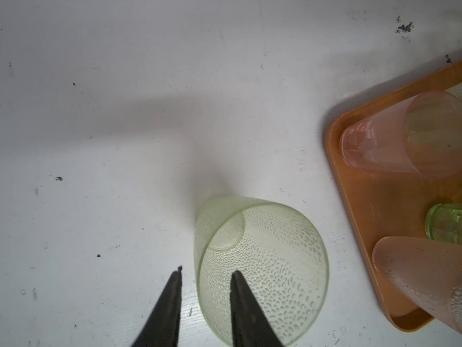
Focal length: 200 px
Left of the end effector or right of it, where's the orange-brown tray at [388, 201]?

right

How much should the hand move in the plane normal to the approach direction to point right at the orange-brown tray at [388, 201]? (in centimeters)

23.7 cm right; 5.9 cm down.

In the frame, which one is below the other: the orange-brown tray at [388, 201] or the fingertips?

The fingertips.

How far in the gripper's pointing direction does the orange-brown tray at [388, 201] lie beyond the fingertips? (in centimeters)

Approx. 14.1 cm.

